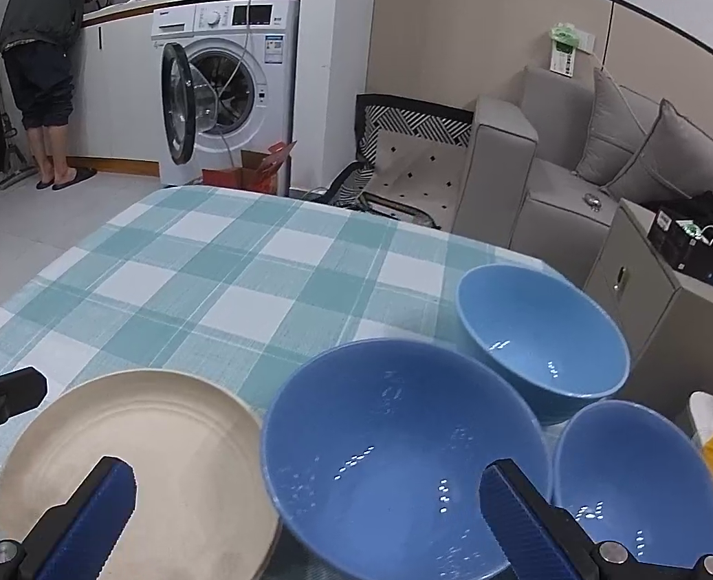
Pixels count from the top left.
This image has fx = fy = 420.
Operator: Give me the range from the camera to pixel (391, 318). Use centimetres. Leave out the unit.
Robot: 44.1
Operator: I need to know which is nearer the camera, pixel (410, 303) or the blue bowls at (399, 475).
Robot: blue bowls at (399, 475)
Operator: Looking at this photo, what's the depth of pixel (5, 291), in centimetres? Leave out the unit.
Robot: 107.5
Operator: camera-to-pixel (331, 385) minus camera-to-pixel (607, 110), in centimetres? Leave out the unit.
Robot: -105.0
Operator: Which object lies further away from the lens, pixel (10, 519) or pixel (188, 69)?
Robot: pixel (188, 69)
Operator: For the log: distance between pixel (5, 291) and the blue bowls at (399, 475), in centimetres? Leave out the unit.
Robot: 146.8
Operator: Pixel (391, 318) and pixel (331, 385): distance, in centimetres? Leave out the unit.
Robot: 18.5
